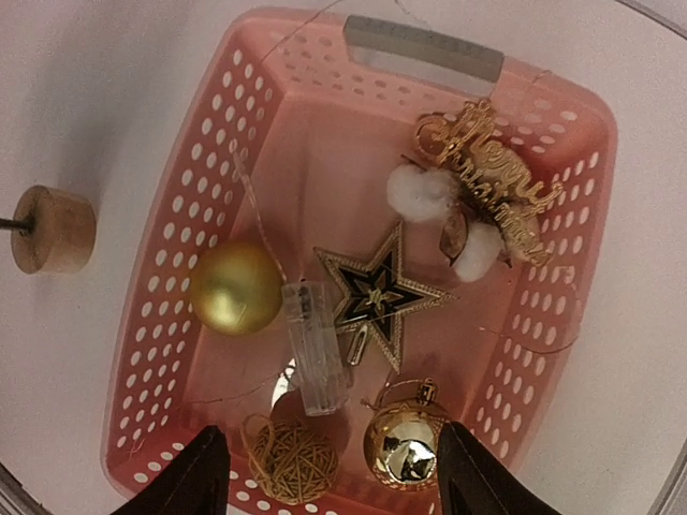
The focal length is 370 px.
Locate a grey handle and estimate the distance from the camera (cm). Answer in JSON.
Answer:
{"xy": [424, 45], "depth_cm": 15.2}

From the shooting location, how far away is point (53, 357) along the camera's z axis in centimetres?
27.8

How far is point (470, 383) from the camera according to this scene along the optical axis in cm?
21.8

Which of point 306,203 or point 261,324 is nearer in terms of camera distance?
point 261,324

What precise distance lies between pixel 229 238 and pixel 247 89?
10.0 cm

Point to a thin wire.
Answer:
[260, 223]

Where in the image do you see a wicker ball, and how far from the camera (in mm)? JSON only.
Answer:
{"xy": [291, 461], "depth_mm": 185}

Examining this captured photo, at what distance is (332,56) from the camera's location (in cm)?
18.7

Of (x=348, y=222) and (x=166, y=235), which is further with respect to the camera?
(x=348, y=222)

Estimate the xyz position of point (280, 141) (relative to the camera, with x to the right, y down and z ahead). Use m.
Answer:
(-0.039, -0.081, 0.246)

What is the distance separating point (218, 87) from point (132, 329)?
13.8 cm

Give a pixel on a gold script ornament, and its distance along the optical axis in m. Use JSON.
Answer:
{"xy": [496, 177], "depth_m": 0.196}

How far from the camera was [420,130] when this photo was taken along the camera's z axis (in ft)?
0.736

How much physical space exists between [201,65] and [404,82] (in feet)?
0.584

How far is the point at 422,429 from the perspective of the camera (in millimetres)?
188

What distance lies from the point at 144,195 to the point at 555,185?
0.965 feet

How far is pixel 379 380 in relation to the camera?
0.227 m

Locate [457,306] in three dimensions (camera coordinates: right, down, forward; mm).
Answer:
(76, 30, 221)

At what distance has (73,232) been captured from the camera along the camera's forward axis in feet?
0.815

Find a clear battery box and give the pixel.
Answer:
[317,350]

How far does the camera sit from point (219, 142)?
0.199 meters

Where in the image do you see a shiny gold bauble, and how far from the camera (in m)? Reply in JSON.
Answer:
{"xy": [403, 446], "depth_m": 0.186}
